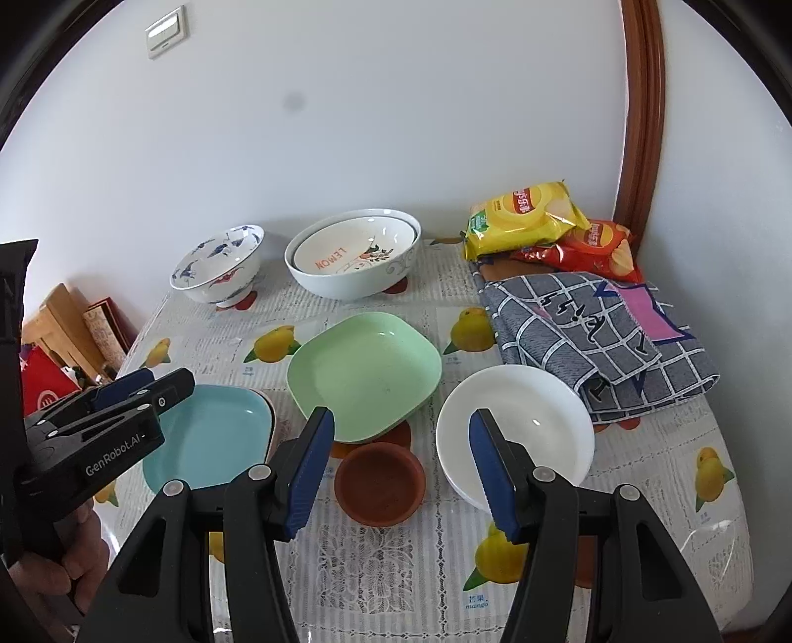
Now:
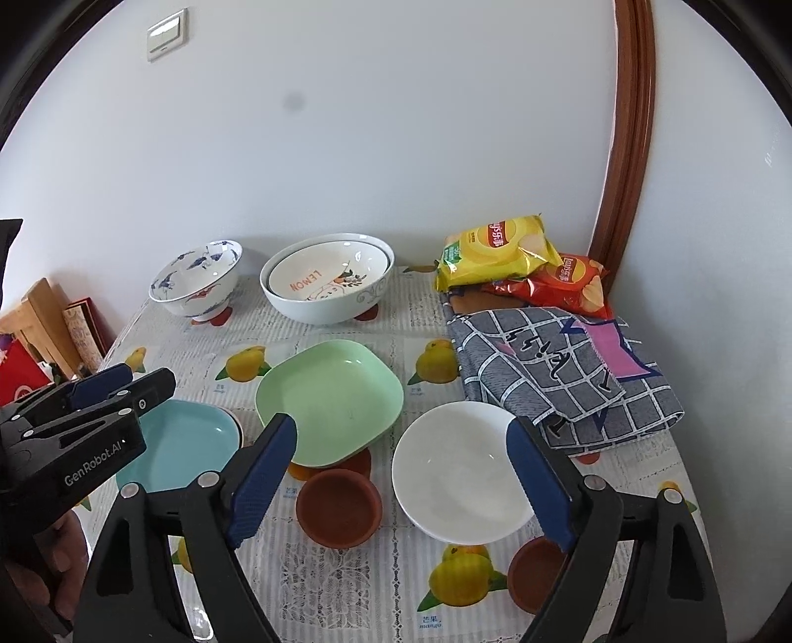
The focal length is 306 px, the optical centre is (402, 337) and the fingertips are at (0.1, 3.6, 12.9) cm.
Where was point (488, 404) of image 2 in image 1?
[530, 367]
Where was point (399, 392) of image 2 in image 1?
[436, 361]
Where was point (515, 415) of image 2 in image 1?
[558, 377]
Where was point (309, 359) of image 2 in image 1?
[339, 334]
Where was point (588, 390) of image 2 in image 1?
[626, 353]
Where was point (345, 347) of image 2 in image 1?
[377, 320]
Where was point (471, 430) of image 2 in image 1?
[514, 395]
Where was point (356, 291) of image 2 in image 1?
[385, 263]
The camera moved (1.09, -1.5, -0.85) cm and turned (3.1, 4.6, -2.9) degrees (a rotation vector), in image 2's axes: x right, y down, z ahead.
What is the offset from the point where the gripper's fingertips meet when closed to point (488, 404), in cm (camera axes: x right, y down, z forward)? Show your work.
In image 1: (530, 367)
Lens distortion: small
Without the rotation = (530, 367) rotated by (-3.1, -4.6, 2.9) degrees = (501, 388)
Disparity in y = 388 - 404 = -16 px
Pixels from centre = 388 - 337 = 51 px
Depth = (focal length · move down - pixels from centre · move ahead) / disparity = (306 · (-1.5) - 51 · (-0.85)) / (-16) = (-459 - (-43.35)) / (-16) = -415.65 / (-16) = 26.0 cm
Right of the camera ≈ 7.7 cm
Down from the camera ≈ 6.0 cm
Offset = (right, down, depth) - fingertips = (7.7, 6.0, 26.0) - (0.1, 3.6, 12.9) = (7.6, 2.4, 13.1) cm
If I closed now, would that point be between the fingertips? no
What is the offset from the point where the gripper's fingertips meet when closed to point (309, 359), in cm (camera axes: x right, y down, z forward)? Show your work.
In image 1: (339, 334)
Lens distortion: too large to triangulate
Estimated depth ≈ 34.6 cm
Right of the camera ≈ -10.9 cm
Down from the camera ≈ 2.6 cm
Offset = (right, down, depth) - fingertips = (-10.9, 2.6, 34.6) - (0.1, 3.6, 12.9) = (-11.0, -1.0, 21.7) cm
If I closed now, would that point be between the fingertips? no
